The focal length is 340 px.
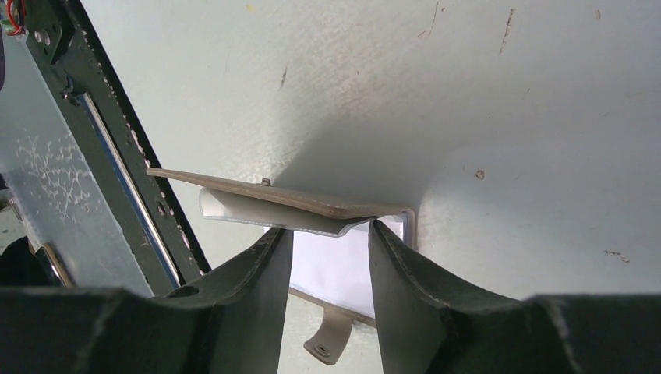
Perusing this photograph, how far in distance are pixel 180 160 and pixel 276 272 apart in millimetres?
210

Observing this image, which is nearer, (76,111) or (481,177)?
(481,177)

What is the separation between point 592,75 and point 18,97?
58.6 cm

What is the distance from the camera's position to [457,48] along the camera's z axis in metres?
0.136

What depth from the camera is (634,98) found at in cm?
11.2

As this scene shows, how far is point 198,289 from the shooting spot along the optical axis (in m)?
0.074

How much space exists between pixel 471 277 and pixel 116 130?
328 mm

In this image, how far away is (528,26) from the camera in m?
0.121

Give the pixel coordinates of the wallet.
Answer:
[265,192]

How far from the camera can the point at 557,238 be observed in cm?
13.8

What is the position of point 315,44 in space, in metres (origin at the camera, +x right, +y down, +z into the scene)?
(-0.009, -0.073, 0.172)

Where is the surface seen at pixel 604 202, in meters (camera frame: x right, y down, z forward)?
(0.102, 0.006, 0.125)

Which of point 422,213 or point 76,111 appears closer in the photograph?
point 422,213

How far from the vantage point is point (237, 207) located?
132 mm

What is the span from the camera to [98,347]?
0.099 ft

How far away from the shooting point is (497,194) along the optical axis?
0.146m

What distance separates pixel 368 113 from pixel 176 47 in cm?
15.4

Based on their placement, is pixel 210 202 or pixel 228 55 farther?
pixel 228 55
